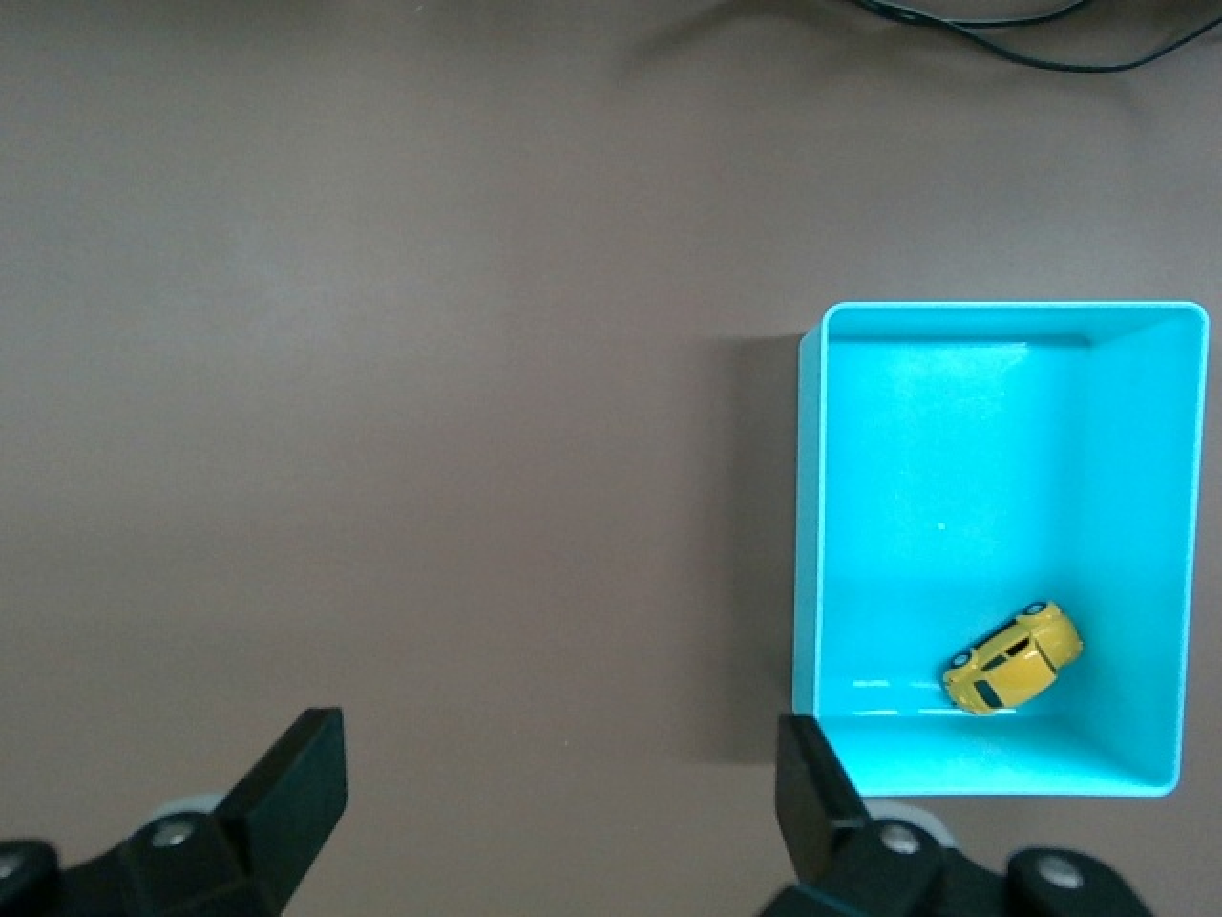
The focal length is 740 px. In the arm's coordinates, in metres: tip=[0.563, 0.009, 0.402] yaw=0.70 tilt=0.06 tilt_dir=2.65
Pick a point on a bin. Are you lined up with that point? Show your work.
Bin: at (812, 572)
Where the gripper would land: (609, 508)
Error right in the image ≈ 0.137 m
Error up in the image ≈ -0.036 m
Image right, in the arm's axes = (cos(yaw), sin(yaw)) = (cos(0.70), sin(0.70)) = (0.765, 0.644)
Image up, in the arm's axes = (-sin(yaw), cos(yaw)) = (-0.644, 0.765)
Move = error right * image right + error up * image up = 0.137 * (0.765, 0.644) + (-0.036) * (-0.644, 0.765) = (0.128, 0.061) m
New position = tip + move = (0.563, 0.009) + (0.128, 0.061) = (0.691, 0.070) m
Distance to move = sqrt(0.128^2 + 0.061^2) = 0.142 m
Lined up (within 0.02 m)? 0.142 >= 0.02, so no
